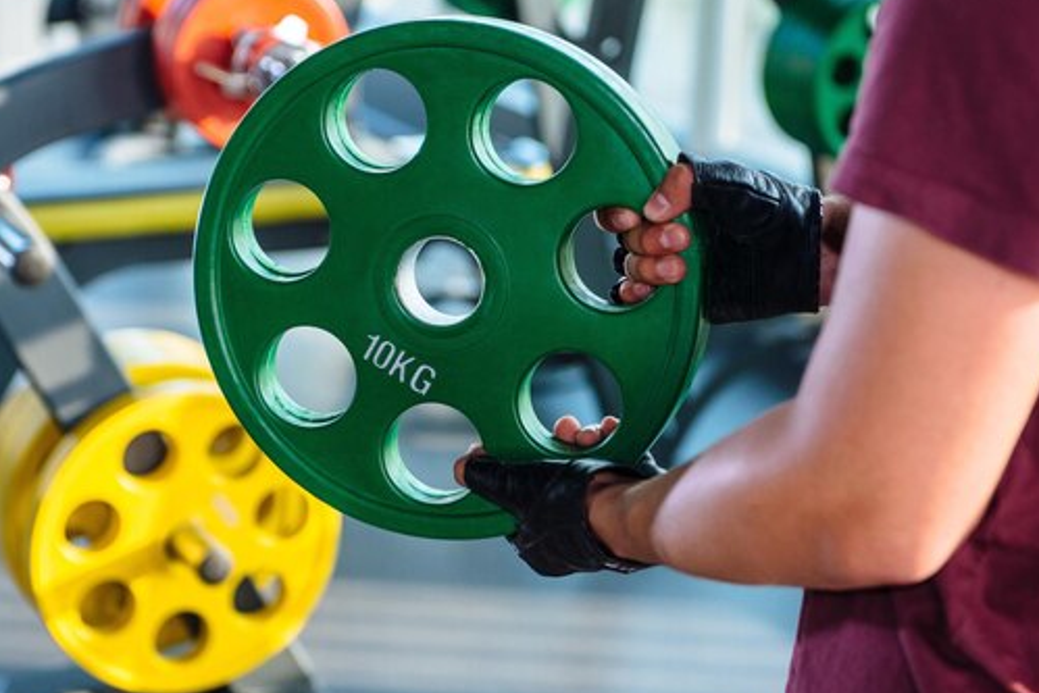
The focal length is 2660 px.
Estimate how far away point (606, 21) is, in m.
4.019
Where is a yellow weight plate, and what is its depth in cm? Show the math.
Location: (175, 544)
Edges: (96, 415), (246, 669)
Apparent size = √((246 - 96)² + (669 - 415)²) = 295 px
True size ≈ 30.7 cm
Depth = focal length · true size / apparent size = 2660 · 30.7 / 295 = 276.8 cm
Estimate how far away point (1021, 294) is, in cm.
141.3
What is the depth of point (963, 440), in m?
1.440
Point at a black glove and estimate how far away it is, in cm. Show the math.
Location: (552, 508)
Edges: (467, 465), (646, 565)
Apparent size = √((646 - 467)² + (565 - 465)²) = 205 px
True size ≈ 13.7 cm
Depth = focal length · true size / apparent size = 2660 · 13.7 / 205 = 177.8 cm
